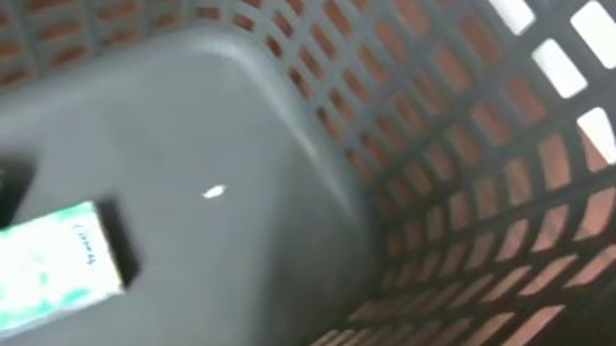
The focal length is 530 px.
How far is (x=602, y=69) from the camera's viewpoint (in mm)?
193

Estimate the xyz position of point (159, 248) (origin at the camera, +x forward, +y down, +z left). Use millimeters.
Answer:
(307, 44, 86)

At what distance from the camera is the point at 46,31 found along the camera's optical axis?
0.941 feet

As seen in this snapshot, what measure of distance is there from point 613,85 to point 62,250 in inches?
10.29

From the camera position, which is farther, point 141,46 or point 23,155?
point 141,46

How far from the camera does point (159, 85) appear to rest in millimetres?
342

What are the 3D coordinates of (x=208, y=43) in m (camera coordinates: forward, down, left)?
(0.358, -0.085, 0.066)

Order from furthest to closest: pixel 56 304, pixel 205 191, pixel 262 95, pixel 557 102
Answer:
pixel 262 95 → pixel 205 191 → pixel 56 304 → pixel 557 102

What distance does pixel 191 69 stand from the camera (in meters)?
0.35

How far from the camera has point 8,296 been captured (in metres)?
0.26

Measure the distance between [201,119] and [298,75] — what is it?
6.7 centimetres

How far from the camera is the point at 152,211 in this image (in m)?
0.31

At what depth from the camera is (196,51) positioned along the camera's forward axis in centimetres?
35.6

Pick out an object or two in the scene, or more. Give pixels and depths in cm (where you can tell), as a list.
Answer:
- grey basket (495, 152)
- white-green box (43, 270): 26.9 cm

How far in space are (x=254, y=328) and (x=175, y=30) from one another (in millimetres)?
193

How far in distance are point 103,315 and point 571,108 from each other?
253 millimetres

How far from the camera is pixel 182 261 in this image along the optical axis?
12.11 inches

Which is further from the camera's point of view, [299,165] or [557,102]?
[299,165]
